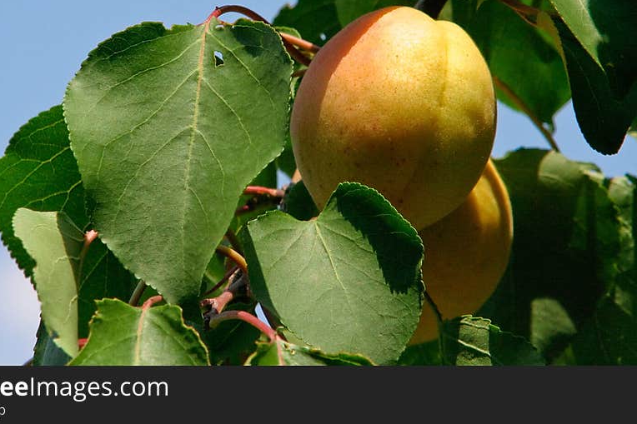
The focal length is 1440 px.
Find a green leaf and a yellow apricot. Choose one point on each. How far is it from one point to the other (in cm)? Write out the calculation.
Green leaf: at (177, 138), depth ≈ 30.7 cm
Yellow apricot: at (397, 113), depth ≈ 31.1 cm
Difference across the image ≈ 4.8 cm
Depth difference = 31.1 − 30.7 = 0.4 cm
Straight-line distance = √(difference across the image² + depth difference²) = √(4.8² + 0.4²) = 4.8 cm
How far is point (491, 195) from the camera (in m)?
0.358
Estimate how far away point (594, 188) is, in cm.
40.4
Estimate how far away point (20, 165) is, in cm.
35.7
